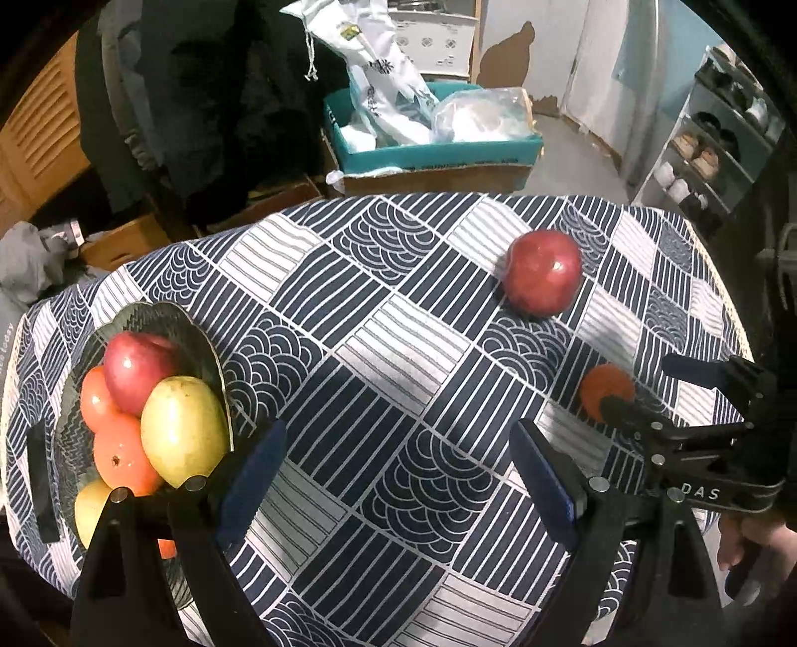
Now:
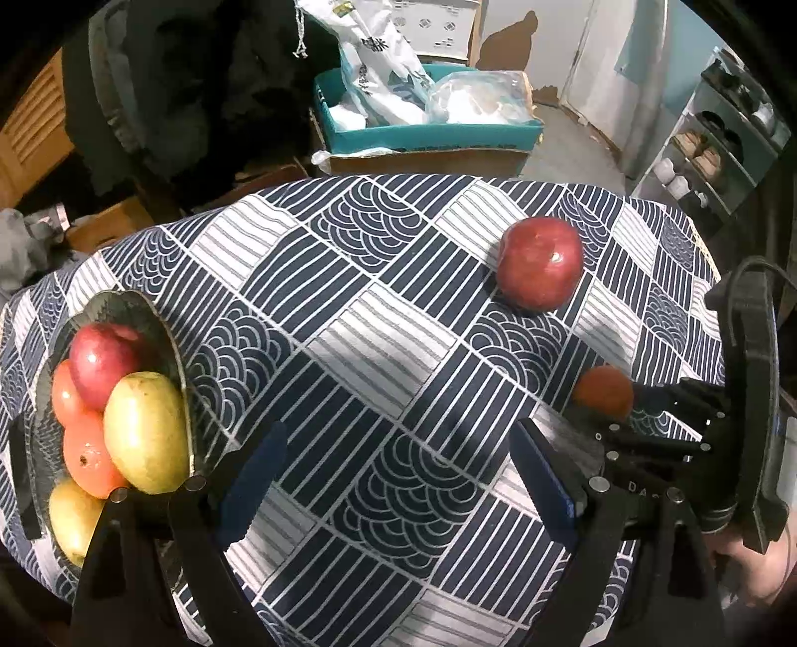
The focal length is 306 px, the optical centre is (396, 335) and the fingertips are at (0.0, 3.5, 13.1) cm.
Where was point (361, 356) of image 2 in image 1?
[385, 360]
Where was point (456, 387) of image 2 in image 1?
[470, 387]
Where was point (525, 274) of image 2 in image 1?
[529, 283]
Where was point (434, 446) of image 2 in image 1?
[452, 440]
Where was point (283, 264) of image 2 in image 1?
[310, 278]
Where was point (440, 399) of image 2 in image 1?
[457, 398]
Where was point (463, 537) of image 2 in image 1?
[481, 524]
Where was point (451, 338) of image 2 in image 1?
[465, 343]
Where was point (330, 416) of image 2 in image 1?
[358, 414]
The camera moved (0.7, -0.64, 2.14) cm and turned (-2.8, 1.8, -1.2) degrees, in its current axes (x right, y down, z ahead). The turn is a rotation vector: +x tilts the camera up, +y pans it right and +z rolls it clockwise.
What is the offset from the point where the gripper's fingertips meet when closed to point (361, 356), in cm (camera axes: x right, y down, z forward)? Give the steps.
In image 1: (385, 360)
Lens distortion: small
Corrected for the turn = (385, 360) rotated by (2.8, -1.8, 1.2) degrees = (375, 345)
Shift in x = 375 - 361 = 14 px
Pixels from centre = 375 - 396 = -21 px
Depth = (focal length * move right - pixels from centre * move ahead) / shift = (306 * 0.7 - (-21) * 2.14) / 14 = (214.2 - (-44.94)) / 14 = 259.14 / 14 = 18.5 cm
Right of the camera = (x - centre x) * depth / focal length = (361 - 396) * 18.5 / 306 = -2.1 cm
Down from the camera = (y - centre y) * depth / focal length = (356 - 335) * 18.5 / 306 = 1.3 cm
From the fingertips = (right, down, depth) - fingertips = (-2.1, 1.3, 18.5) - (0.0, 3.5, 13.1) = (-2.1, -2.2, 5.4) cm
Between the fingers? no
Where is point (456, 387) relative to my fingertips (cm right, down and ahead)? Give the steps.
In image 1: (470, 387)
Lens distortion: small
Corrected for the turn = (470, 387) rotated by (2.8, -1.8, 1.2) degrees = (458, 373)
Shift in y = 373 - 387 = -14 px
Pixels from centre = 373 - 335 = 38 px
Depth = (focal length * move down - pixels from centre * move ahead) / shift = (306 * (-0.64) - 38 * 2.14) / (-14) = (-195.84 - 81.32) / (-14) = -277.16 / (-14) = 19.8 cm
Right of the camera = (x - centre x) * depth / focal length = (456 - 396) * 19.8 / 306 = 3.9 cm
Down from the camera = (y - centre y) * depth / focal length = (387 - 335) * 19.8 / 306 = 3.4 cm
From the fingertips = (right, down, depth) - fingertips = (3.9, 3.4, 19.8) - (0.0, 3.5, 13.1) = (3.9, -0.1, 6.7) cm
Between the fingers? no
